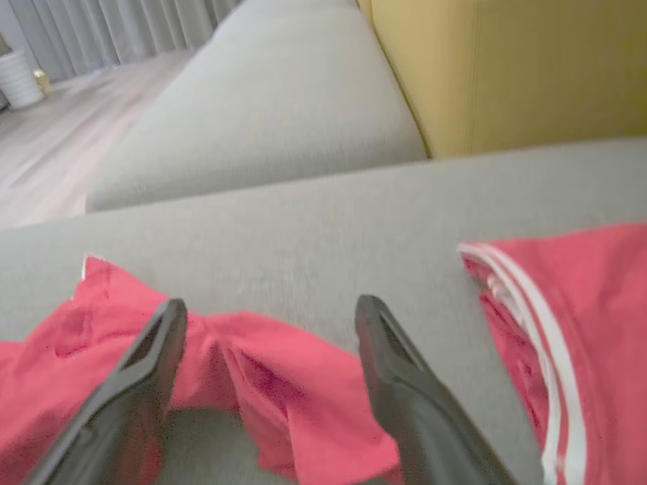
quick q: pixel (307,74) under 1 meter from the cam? Yes.
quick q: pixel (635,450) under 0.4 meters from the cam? Yes.
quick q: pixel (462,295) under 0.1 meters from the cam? No.
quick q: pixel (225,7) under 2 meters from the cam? No.
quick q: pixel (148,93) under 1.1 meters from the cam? No.
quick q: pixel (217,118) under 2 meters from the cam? Yes.
